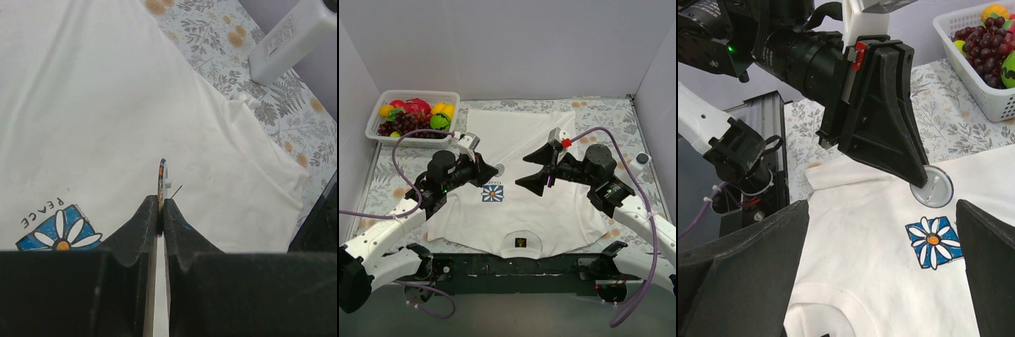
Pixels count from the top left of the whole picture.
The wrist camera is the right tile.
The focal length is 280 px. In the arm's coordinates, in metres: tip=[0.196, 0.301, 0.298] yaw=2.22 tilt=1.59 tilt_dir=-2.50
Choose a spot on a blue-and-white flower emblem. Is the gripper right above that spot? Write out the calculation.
Blue-and-white flower emblem: pixel (934, 241)
Spot straight below the gripper: (913, 325)
Gap right in the image ≈ 0.041 m
Gap up in the image ≈ 0.113 m
Image right, in the arm's axes = (cos(yaw), sin(yaw)) = (cos(2.22), sin(2.22)) = (-0.605, 0.797)
Image up, in the arm's axes = (-sin(yaw), cos(yaw)) = (-0.797, -0.605)
Move = gap right × image right + gap up × image up = 0.041 × (-0.605, 0.797) + 0.113 × (-0.797, -0.605) = (-0.115, -0.036) m
New position = tip + move = (0.196, 0.301) + (-0.115, -0.036) = (0.081, 0.265) m
Distance to move = √((-0.115)² + (-0.036)²) = 0.121 m
Lined up (within 0.02 m)? 0.121 ≥ 0.02, so no
